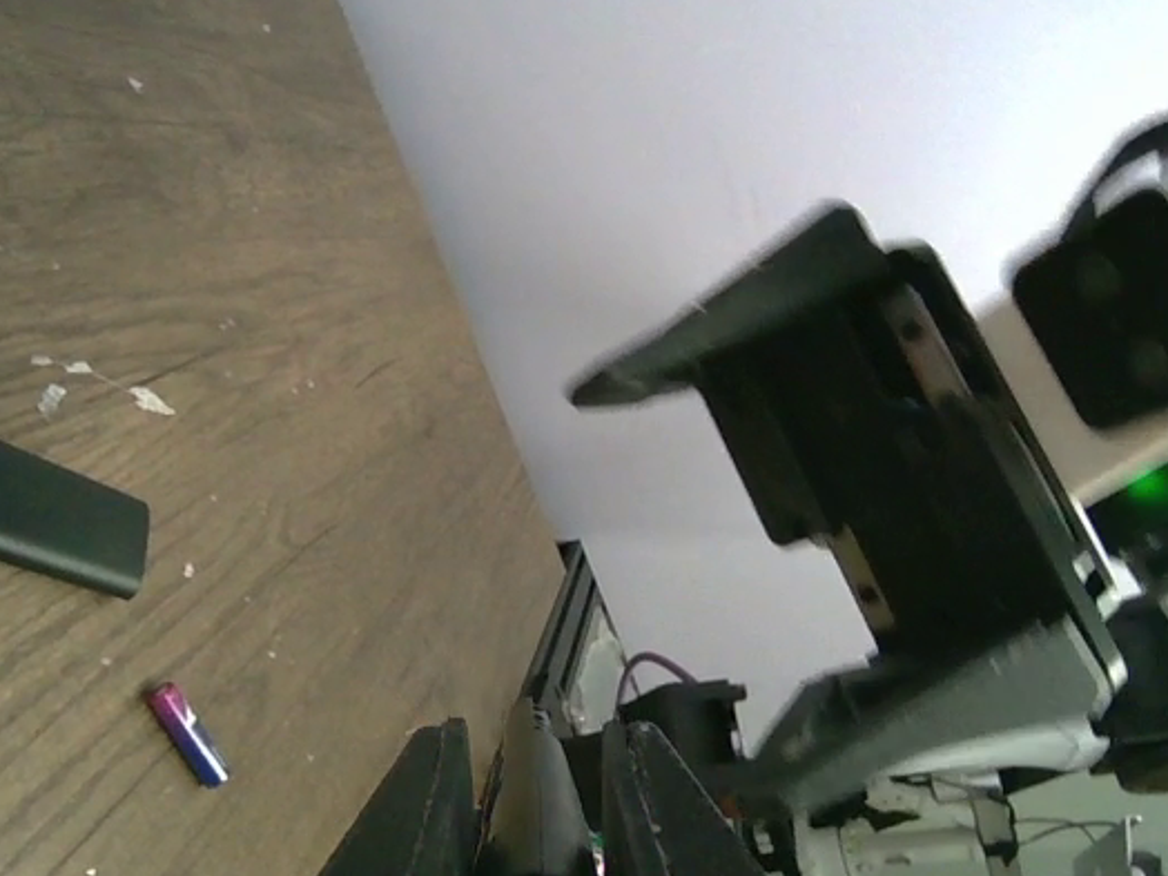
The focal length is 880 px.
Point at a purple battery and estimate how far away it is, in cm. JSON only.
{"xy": [188, 734], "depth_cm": 31.7}
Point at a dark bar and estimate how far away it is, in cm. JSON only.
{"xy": [538, 836], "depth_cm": 8.0}
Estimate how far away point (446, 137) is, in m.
0.747
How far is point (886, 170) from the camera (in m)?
0.693
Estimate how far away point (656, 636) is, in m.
0.882
